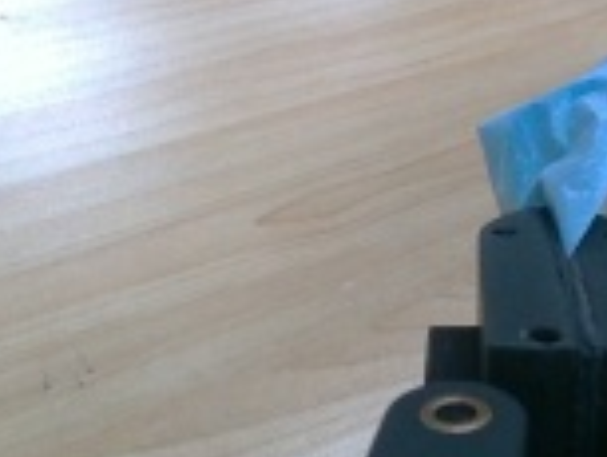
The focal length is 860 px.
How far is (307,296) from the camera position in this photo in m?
0.276

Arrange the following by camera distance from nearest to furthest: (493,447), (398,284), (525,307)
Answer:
(493,447)
(525,307)
(398,284)

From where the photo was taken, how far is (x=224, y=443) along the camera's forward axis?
23.7 cm

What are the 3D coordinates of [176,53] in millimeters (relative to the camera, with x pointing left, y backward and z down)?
(46, -357, -66)

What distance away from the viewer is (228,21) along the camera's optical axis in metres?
0.376

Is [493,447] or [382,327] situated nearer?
[493,447]

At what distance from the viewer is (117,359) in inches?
9.99

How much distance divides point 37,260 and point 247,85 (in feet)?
0.366

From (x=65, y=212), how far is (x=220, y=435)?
94 mm

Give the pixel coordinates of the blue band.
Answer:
(593, 133)

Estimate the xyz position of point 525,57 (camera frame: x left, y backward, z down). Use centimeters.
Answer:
(-10.1, -38.8, -7.8)

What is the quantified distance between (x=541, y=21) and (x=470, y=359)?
35.0cm

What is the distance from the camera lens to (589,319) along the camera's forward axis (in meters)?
0.088

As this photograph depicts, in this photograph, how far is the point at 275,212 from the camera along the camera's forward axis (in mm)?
301

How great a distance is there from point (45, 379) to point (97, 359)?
14 millimetres

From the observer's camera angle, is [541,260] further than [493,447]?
Yes

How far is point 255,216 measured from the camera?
29.8 cm

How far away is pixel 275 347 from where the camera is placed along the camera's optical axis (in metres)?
0.261
